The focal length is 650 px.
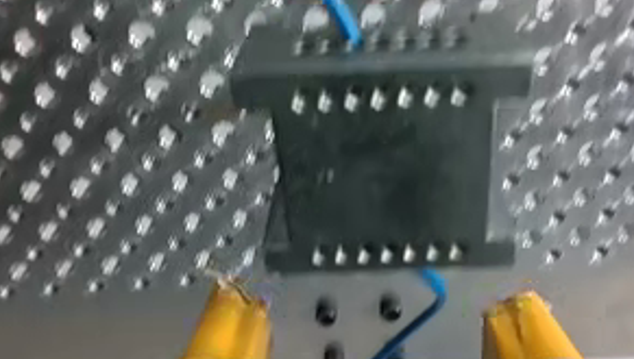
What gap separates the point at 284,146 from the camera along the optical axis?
0.392ft

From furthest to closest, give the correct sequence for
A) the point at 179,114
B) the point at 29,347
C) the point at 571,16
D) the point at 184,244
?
the point at 29,347, the point at 184,244, the point at 179,114, the point at 571,16

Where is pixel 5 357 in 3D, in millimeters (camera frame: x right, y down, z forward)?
(-147, 85, 321)

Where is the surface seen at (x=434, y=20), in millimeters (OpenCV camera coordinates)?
(41, -55, 227)

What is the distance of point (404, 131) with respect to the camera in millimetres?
114

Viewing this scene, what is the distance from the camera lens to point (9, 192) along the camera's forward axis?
0.272 meters

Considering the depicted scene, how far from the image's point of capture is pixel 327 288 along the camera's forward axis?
0.953 feet

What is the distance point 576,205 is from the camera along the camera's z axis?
26.2 centimetres

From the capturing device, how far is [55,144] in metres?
0.260

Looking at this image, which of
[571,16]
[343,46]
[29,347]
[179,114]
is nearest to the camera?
[343,46]

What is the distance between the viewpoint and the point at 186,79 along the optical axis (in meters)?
0.243

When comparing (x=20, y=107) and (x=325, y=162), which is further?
(x=20, y=107)

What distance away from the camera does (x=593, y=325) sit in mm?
295

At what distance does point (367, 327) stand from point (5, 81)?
0.178 metres

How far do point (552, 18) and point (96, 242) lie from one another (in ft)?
0.657

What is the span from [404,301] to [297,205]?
0.584 ft

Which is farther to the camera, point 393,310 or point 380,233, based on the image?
point 393,310

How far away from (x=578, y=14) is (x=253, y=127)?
123 millimetres

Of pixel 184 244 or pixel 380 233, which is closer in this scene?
pixel 380 233

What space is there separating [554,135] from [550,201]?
3.0 centimetres

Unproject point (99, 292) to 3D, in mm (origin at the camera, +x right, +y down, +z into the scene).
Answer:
(-96, 50, 297)

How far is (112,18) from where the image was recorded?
9.17 inches

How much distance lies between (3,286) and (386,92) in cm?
24.9
